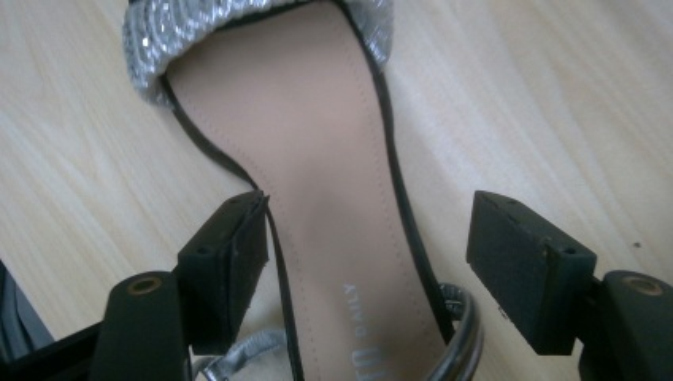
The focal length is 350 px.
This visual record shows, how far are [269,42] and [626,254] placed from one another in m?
0.18

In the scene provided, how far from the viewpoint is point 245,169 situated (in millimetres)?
145

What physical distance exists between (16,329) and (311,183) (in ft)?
0.53

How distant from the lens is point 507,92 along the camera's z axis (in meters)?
0.15

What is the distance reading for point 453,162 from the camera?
0.15 m

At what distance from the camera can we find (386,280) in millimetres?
131

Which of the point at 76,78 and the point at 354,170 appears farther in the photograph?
the point at 76,78

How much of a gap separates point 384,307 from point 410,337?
0.045 ft

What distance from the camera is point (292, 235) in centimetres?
13.9

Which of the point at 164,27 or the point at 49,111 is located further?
the point at 49,111

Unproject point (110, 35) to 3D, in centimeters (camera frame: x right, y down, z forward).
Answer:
(-10.7, -7.4, 16.2)

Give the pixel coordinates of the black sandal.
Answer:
(318, 197)

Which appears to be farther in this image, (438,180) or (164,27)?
(438,180)

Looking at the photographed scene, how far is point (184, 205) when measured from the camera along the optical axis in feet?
0.53

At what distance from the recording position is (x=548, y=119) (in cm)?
14.8

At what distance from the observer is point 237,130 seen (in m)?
0.15

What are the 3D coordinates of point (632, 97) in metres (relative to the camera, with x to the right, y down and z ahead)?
(0.126, -0.040, 0.146)

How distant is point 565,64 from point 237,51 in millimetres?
142
